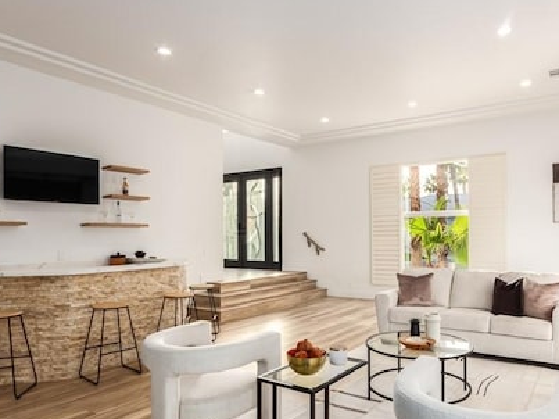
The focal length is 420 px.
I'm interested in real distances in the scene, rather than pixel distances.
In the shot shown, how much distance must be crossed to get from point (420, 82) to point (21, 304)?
502 centimetres

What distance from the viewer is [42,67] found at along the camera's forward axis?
5.26 meters

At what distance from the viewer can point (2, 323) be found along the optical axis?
4.03 m

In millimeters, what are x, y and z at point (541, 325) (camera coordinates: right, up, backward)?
(2492, -1097, -3673)

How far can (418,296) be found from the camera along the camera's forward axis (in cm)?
463

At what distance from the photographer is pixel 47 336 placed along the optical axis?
13.1ft

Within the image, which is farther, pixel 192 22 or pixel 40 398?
pixel 192 22

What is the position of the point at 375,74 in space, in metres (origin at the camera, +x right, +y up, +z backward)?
(1.20, 1.66, -5.19)

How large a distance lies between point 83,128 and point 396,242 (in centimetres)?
520

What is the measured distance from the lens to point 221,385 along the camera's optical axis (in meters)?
2.47

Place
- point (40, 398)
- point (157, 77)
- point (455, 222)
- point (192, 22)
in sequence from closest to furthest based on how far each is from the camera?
point (40, 398), point (192, 22), point (157, 77), point (455, 222)

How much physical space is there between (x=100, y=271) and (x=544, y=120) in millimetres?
6307

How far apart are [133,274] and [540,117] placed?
605cm

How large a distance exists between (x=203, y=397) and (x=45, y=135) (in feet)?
14.4

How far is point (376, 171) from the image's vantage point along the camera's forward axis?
7888mm

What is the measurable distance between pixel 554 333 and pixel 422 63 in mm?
3207

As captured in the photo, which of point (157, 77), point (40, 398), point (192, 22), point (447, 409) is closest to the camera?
point (447, 409)

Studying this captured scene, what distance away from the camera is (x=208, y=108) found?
265 inches

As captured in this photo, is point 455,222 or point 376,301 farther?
point 455,222

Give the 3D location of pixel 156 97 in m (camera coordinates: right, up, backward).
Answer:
(-1.67, 1.53, -6.19)

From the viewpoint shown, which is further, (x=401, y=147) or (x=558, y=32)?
(x=401, y=147)

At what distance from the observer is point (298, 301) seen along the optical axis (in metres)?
7.62

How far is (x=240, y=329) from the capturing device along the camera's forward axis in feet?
19.1
